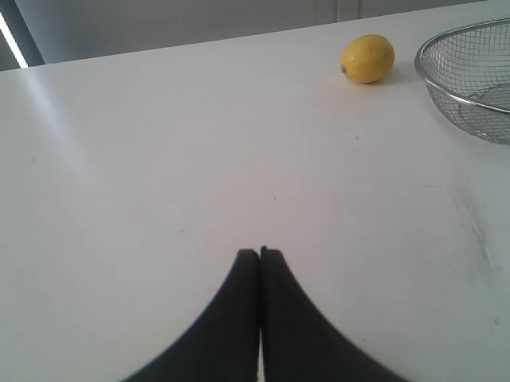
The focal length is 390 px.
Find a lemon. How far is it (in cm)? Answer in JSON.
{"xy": [367, 61], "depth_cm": 46.3}
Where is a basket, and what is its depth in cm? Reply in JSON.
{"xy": [463, 64], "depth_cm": 43.7}
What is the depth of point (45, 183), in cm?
41.5
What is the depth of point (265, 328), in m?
0.088
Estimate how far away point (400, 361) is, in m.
0.236
